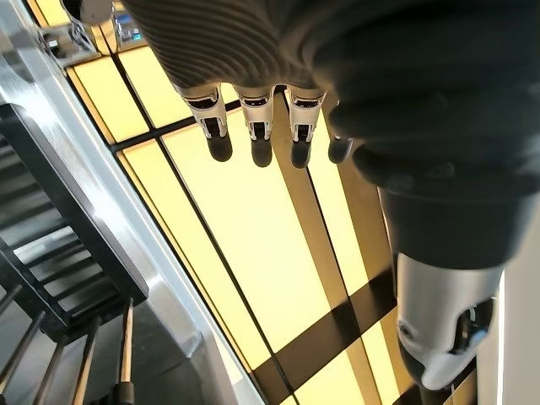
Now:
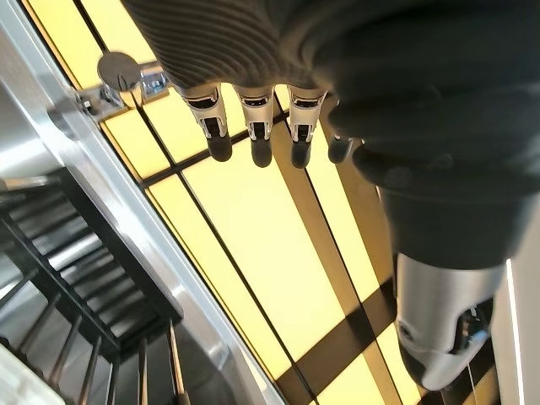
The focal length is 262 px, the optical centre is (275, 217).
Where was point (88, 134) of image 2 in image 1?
[48, 79]
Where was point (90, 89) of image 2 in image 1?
[57, 27]
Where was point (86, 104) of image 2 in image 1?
[51, 44]
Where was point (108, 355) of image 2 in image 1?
[52, 332]
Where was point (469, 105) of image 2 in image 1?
on the gripper
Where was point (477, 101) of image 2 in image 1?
on the gripper
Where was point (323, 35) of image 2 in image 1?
on the gripper
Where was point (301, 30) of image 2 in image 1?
on the gripper
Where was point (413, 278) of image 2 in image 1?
on the gripper
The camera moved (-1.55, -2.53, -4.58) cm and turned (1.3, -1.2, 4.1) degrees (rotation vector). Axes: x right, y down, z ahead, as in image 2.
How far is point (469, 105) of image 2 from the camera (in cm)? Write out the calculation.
Match in image 1: it moves with the camera, so can't triangulate
Depth: about 4.7 cm
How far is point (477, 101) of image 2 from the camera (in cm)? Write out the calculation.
Match in image 1: it moves with the camera, so can't triangulate
Depth: about 4.6 cm
